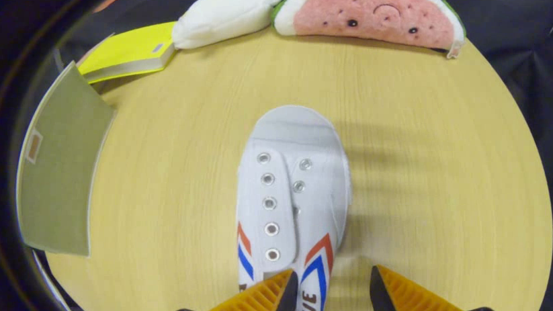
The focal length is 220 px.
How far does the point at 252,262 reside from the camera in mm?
129

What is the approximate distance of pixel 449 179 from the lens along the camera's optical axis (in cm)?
16.3

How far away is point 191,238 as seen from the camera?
0.190m

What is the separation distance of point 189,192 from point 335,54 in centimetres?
27.1

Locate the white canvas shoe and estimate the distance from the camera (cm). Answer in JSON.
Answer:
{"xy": [292, 205], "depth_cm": 14.7}

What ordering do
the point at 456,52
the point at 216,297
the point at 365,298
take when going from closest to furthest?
the point at 365,298 → the point at 216,297 → the point at 456,52

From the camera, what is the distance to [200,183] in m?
0.214

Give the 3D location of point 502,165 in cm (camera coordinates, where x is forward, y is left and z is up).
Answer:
(15.2, -26.4, -0.1)

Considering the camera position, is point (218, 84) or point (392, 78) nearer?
point (392, 78)

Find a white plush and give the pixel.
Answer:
(225,13)

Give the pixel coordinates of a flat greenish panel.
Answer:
[57, 185]

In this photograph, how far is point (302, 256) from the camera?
5.05 inches

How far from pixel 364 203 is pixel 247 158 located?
0.108m

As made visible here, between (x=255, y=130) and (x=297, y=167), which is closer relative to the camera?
(x=297, y=167)

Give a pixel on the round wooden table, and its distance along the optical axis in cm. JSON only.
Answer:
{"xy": [438, 205], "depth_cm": 15.5}

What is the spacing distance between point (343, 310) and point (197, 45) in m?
0.447

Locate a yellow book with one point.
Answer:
(129, 54)

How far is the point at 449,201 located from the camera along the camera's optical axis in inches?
6.04

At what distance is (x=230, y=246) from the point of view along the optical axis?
0.588 ft

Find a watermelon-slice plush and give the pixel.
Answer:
(370, 11)

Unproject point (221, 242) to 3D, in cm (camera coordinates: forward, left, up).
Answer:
(18.3, 5.6, -8.8)

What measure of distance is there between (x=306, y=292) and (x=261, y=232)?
56 mm

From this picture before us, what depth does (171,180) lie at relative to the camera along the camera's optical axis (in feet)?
0.735
